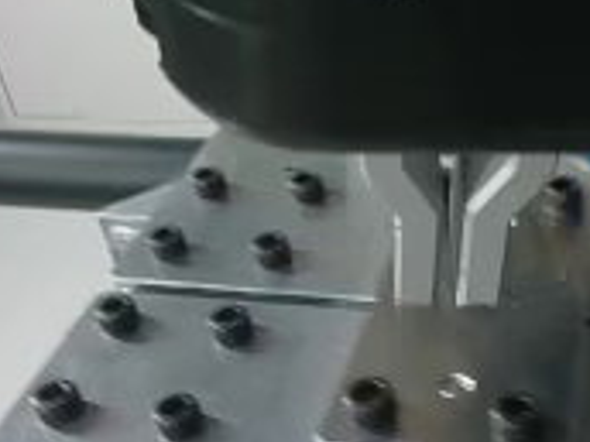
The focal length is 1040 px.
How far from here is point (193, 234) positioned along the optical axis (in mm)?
287

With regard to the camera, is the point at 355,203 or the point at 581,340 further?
the point at 355,203

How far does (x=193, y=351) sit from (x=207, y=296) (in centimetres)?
2.1

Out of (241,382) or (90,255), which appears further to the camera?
(90,255)

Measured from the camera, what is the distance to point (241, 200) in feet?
0.976

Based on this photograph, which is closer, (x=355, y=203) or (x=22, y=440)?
(x=22, y=440)

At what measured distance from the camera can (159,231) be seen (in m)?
0.285

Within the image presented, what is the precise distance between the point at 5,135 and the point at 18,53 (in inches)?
56.91

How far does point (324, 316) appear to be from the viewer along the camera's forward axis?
0.249m

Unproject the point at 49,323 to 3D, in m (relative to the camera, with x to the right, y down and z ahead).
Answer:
(-0.322, 0.136, 1.402)

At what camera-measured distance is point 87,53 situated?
1.748 meters

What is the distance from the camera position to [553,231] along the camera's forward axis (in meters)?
0.255

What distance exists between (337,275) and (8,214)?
4.773 feet

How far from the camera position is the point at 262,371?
0.776 ft

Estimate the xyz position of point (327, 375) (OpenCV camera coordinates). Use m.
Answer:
(0.007, 0.035, 0.232)

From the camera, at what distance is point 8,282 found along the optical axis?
149.6 centimetres

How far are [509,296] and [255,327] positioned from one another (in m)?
0.061

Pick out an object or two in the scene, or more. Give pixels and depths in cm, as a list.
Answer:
- small bolted plate (440, 395): 21.4 cm
